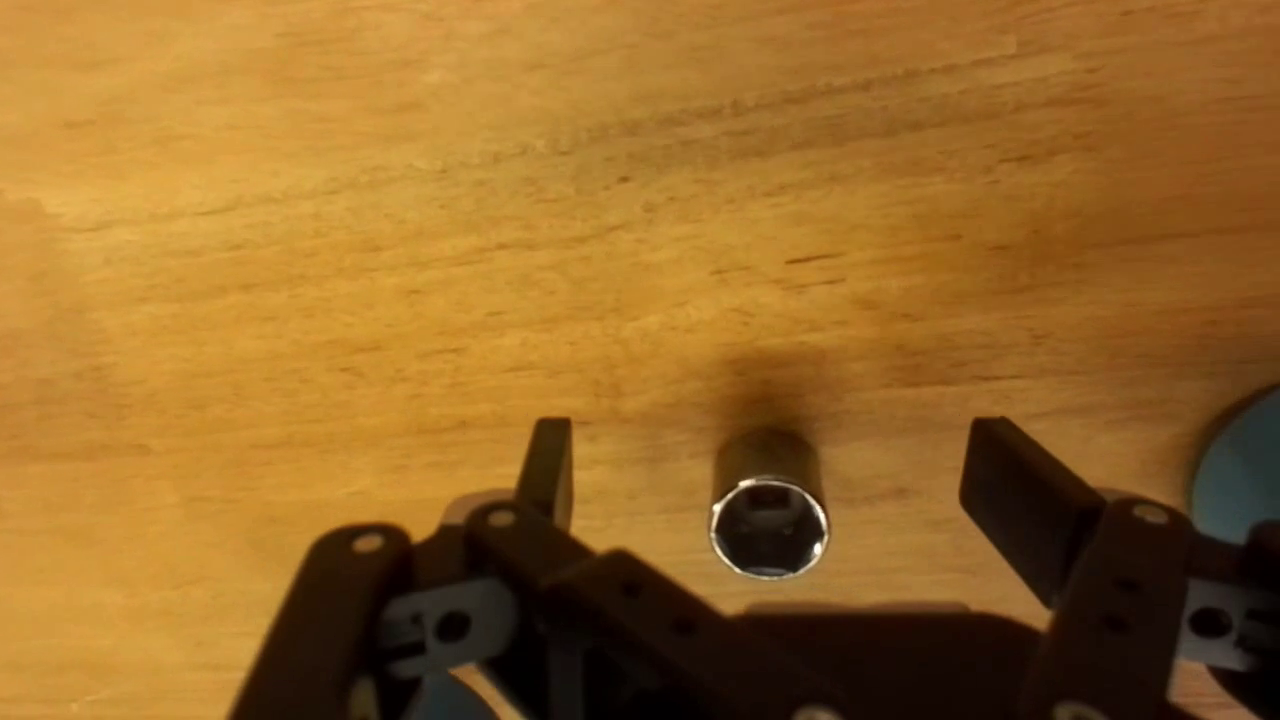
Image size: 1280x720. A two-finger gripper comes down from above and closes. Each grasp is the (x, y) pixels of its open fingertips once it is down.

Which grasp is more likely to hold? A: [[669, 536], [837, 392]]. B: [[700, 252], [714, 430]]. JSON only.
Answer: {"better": "A", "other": "finger_hits_object"}

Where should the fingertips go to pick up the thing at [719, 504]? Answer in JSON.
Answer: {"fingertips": [[672, 485], [865, 483]]}

